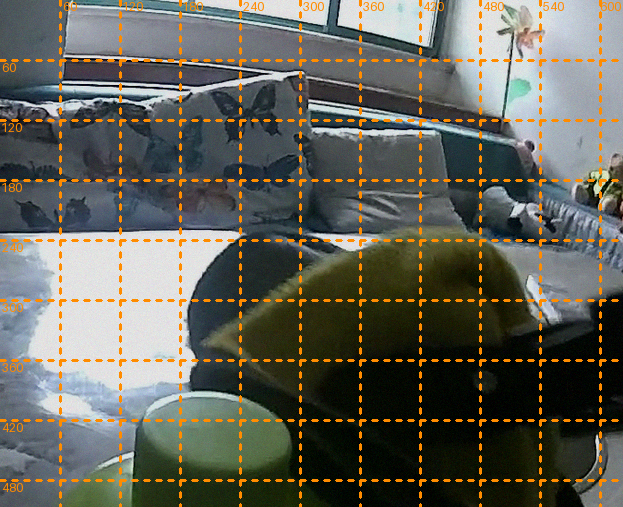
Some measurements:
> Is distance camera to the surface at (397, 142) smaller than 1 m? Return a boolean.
false
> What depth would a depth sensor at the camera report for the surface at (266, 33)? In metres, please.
2.83 m
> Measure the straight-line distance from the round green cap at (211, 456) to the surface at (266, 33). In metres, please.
2.91 m
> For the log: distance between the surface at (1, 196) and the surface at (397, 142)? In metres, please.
1.28 m
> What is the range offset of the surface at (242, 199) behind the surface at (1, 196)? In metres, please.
0.43 m
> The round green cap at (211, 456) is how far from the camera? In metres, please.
0.10 m
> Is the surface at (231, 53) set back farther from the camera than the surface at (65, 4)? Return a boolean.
true
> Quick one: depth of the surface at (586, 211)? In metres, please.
2.46 m
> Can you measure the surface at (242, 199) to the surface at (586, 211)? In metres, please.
1.31 m
